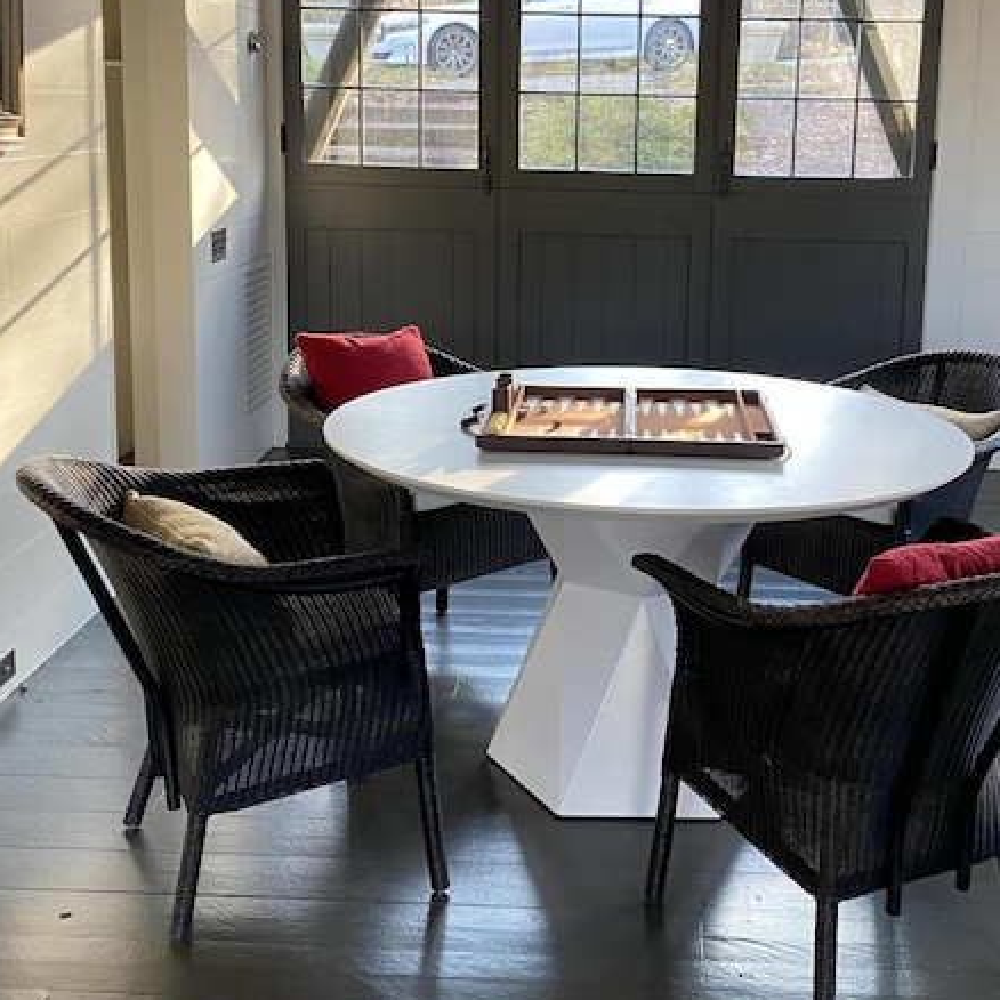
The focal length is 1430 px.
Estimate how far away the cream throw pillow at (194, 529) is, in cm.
261.1
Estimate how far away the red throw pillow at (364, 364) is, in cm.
385.9
